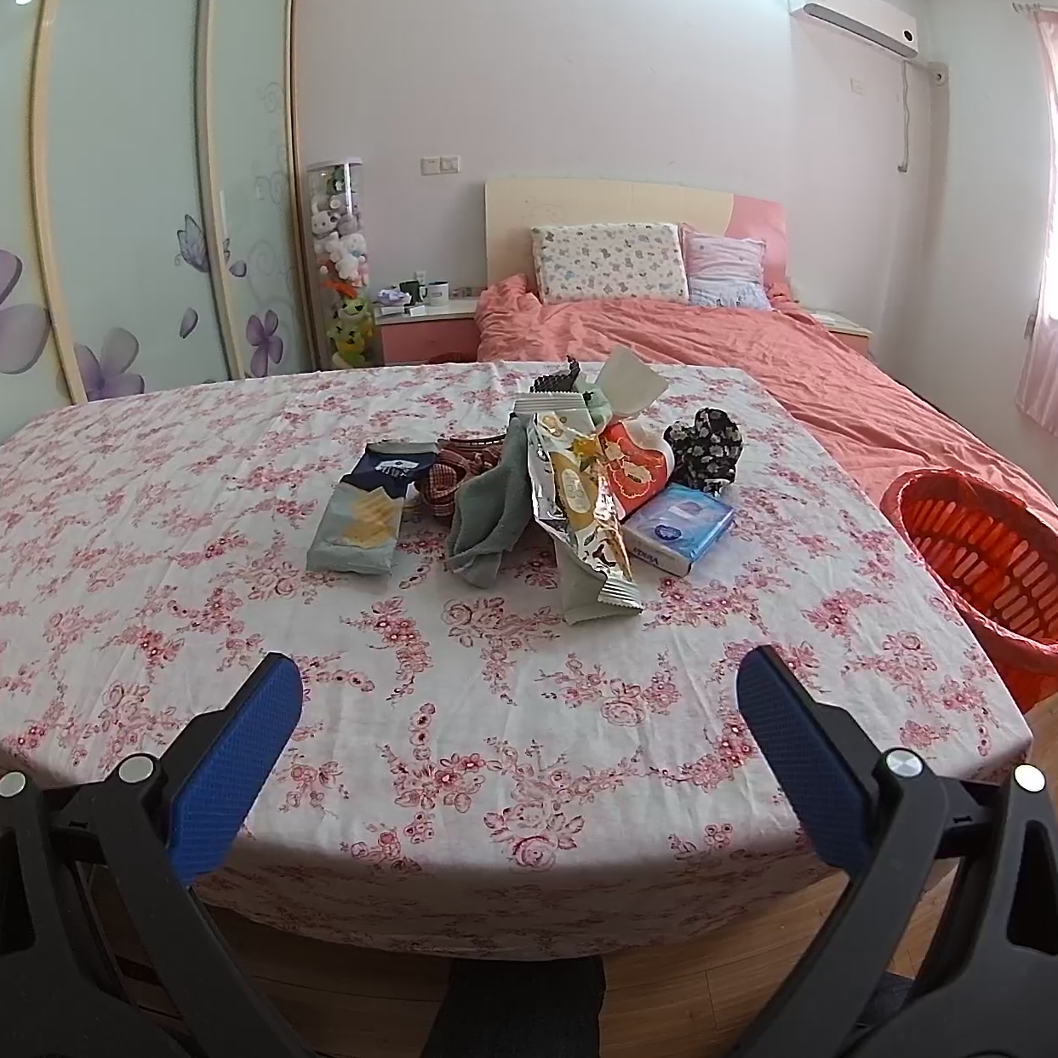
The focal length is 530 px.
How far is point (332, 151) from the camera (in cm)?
192.8
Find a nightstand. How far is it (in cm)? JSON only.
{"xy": [852, 334], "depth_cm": 218.3}
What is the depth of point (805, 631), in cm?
27.5
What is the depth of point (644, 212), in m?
2.113
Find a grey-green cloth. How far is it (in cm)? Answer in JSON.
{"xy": [492, 514], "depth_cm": 31.6}
